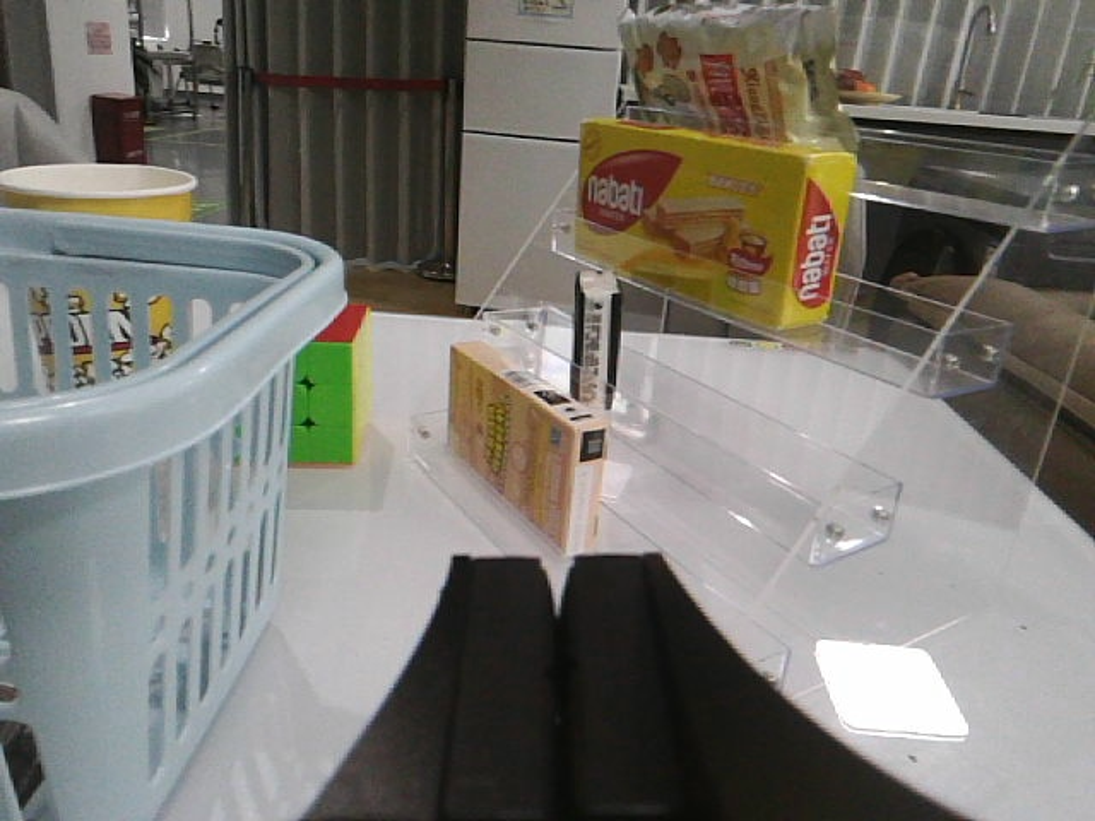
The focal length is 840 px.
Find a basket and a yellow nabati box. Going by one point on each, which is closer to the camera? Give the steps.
Basket: pixel (142, 478), depth ~ 22.8 cm
Yellow nabati box: pixel (724, 221), depth ~ 46.4 cm
Depths: 22.8 < 46.4
Answer: basket
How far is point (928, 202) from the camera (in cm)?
42.2
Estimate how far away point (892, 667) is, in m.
0.426
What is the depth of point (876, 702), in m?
0.400
